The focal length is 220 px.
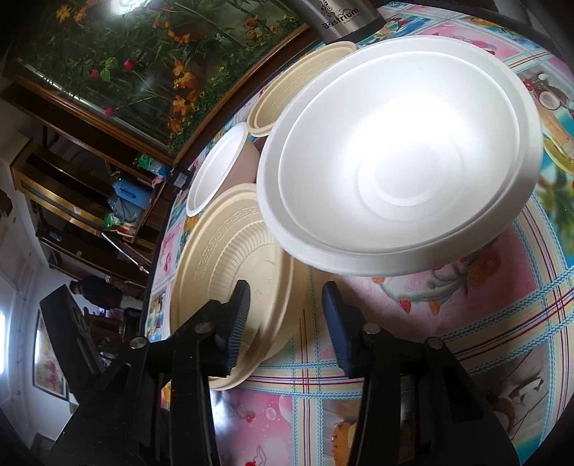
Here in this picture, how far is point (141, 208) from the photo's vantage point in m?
1.57

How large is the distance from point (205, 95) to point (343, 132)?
1.26 metres

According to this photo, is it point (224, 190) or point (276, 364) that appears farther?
point (224, 190)

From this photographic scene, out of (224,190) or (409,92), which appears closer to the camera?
(409,92)

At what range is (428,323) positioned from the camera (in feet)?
0.27

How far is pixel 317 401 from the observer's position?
100 millimetres

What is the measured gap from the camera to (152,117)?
110.4 centimetres

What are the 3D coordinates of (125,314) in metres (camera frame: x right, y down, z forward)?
(-0.907, 0.457, 0.962)

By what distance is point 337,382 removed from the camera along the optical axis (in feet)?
0.32

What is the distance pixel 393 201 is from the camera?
11.8cm

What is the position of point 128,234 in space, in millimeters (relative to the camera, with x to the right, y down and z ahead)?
(-1481, 5, 1736)

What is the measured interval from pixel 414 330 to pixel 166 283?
40.5 centimetres

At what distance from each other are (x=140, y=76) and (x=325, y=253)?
1.48m

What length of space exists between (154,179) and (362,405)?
1754 mm

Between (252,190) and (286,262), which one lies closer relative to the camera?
(286,262)

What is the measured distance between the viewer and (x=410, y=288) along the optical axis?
95mm

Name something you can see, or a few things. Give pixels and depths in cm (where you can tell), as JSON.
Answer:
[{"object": "white foam bowl", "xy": [401, 153], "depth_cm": 12.1}, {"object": "person", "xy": [96, 290]}, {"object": "steel flask", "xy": [341, 18]}, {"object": "large cream ribbed bowl", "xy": [229, 265], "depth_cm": 19.8}]

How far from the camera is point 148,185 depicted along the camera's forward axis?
4.828ft
